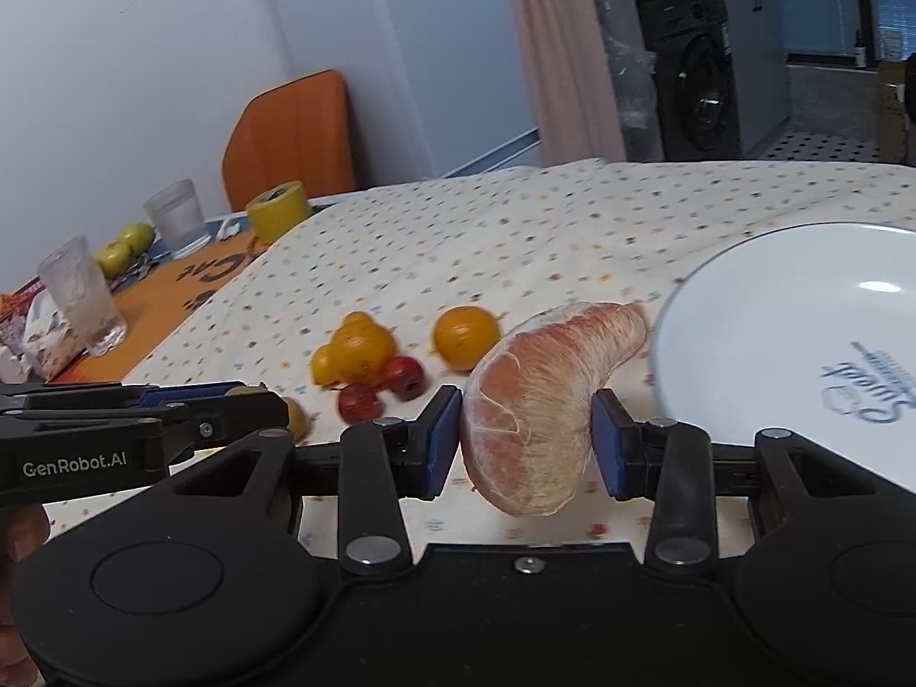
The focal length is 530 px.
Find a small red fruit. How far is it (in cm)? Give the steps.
Position in the image: (406, 378)
Endpoints: (388, 361), (422, 392)
Size in the image = √((422 − 388)² + (392 − 361)²) = 46 px
Physical size ≈ 2.6 cm
Distance = focal length × physical size ÷ size in the image = 530 × 2.6 ÷ 46 = 30.0 cm
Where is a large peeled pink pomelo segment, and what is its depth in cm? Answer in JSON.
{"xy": [523, 439], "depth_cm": 12.5}
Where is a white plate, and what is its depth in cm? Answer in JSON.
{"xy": [892, 346], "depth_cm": 22.5}
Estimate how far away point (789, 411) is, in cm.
21.5
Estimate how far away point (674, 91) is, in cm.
164.0
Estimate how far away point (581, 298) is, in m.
0.347
